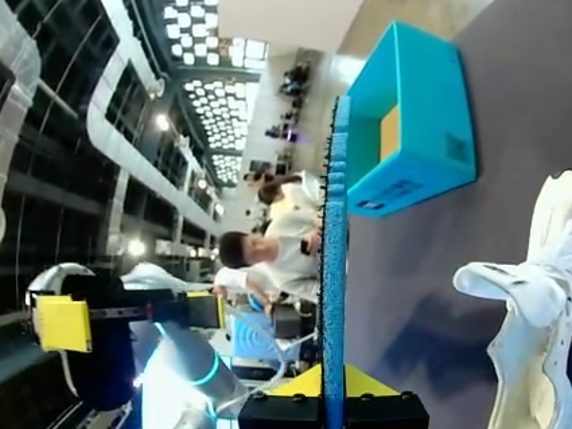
- Please report how much more distance separates the camera from the point at (195, 236) than from the point at (106, 147). Use a full sentence.
- The additional distance from the camera to the point at (195, 236), beyond the point at (106, 147), is 2.78 meters.
- How far is the point at (115, 158) located from the point at (106, 147)? Use a full sentence.
- The actual distance between the point at (115, 158) and the point at (106, 147) is close to 0.41 meters.
- At what distance from the camera does the point at (226, 73) appear? Use a full sentence.
- By my estimate, the point at (226, 73) is 6.95 meters from the camera.
